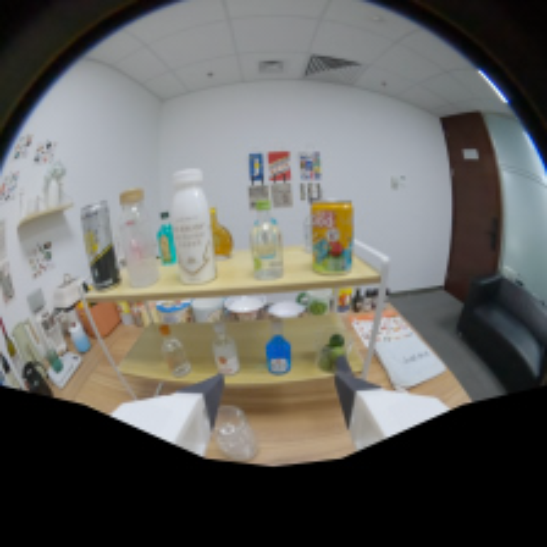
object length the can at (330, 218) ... 3.4 inches.
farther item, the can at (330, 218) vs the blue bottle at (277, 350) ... The blue bottle.
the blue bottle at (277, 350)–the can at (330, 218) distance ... 8.0 inches.
